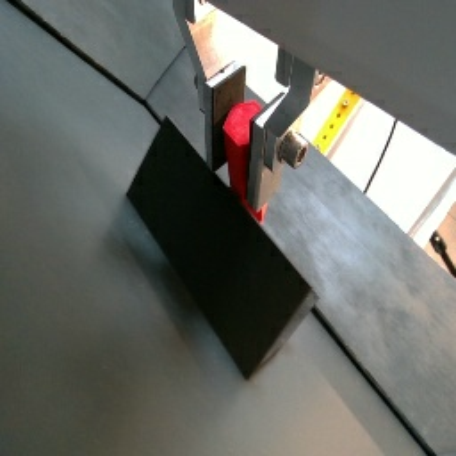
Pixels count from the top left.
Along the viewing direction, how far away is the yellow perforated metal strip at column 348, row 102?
51.8 cm
